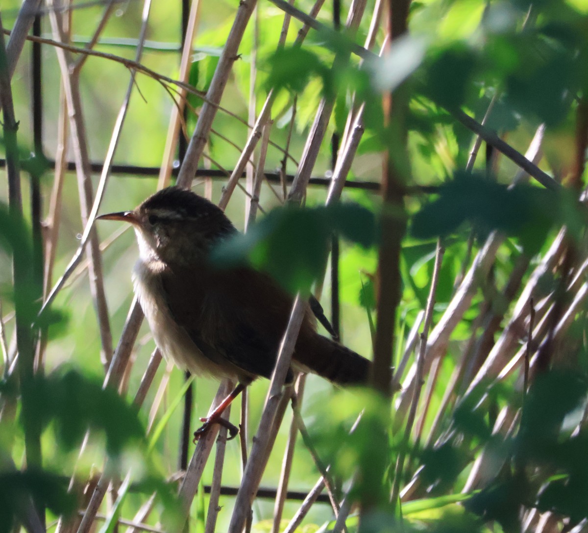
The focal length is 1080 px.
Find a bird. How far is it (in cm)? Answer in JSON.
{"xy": [219, 303], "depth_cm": 45.2}
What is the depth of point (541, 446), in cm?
25.1
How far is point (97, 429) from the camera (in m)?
0.247
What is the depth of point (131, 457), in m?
0.248
